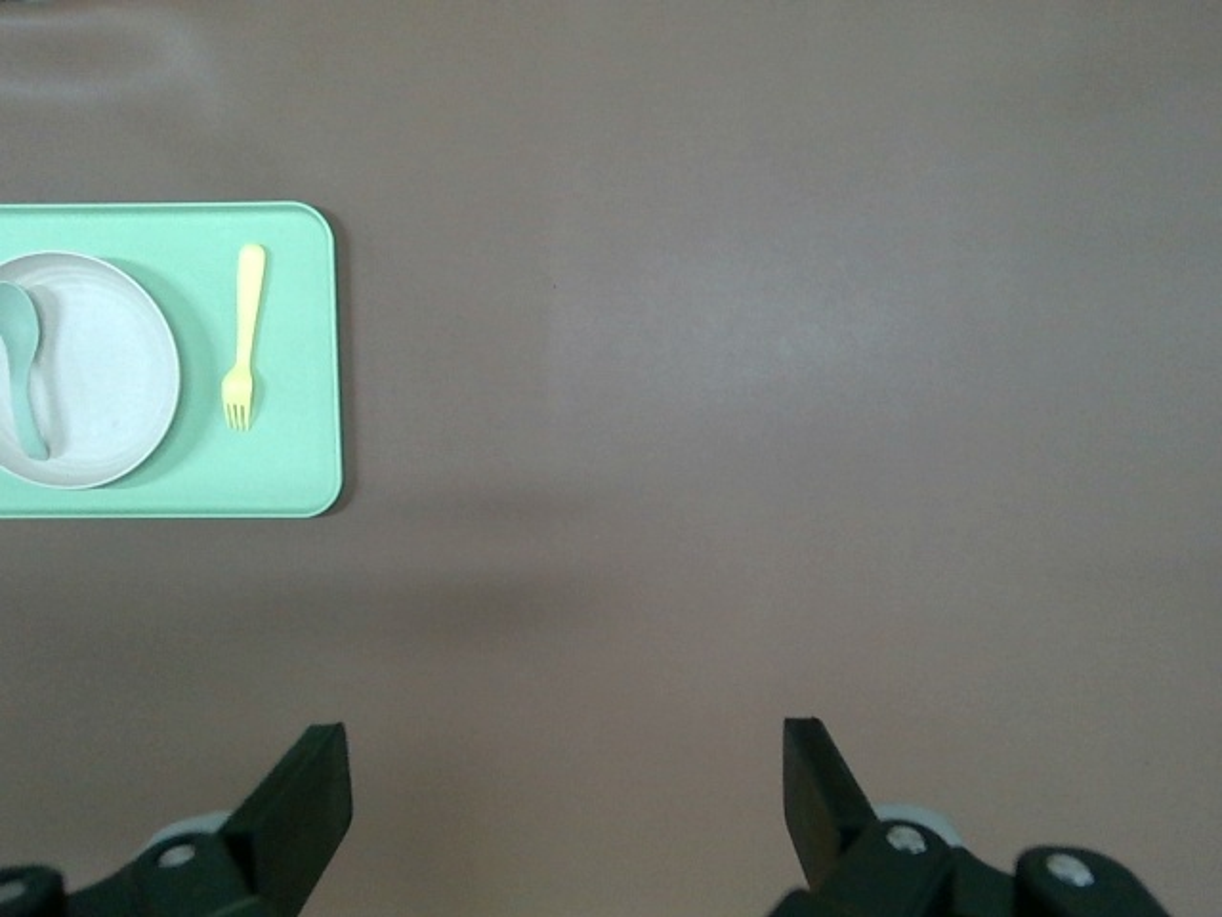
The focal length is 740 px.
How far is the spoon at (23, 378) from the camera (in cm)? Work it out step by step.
Physical size ~ 14.0 cm
Opposite edges: (16, 286), (29, 455)
Apparent size = sqrt((29 - 16)**2 + (455 - 286)**2) = 169 px
Depth = focal length * physical size / apparent size = 740 * 14.0 / 169 = 61.3 cm
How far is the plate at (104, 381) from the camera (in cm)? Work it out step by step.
Physical size ~ 19.2 cm
Opposite edges: (89, 256), (89, 486)
Apparent size = 486 - 256 = 230 px
Depth = focal length * physical size / apparent size = 740 * 19.2 / 230 = 61.8 cm
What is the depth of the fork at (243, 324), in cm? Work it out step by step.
Physical size ~ 15.5 cm
Opposite edges: (234, 428), (250, 245)
Apparent size = sqrt((250 - 234)**2 + (428 - 245)**2) = 184 px
Depth = focal length * physical size / apparent size = 740 * 15.5 / 184 = 62.3 cm
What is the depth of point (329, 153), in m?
0.614
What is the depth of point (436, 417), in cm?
63.2
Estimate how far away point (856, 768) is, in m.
0.653
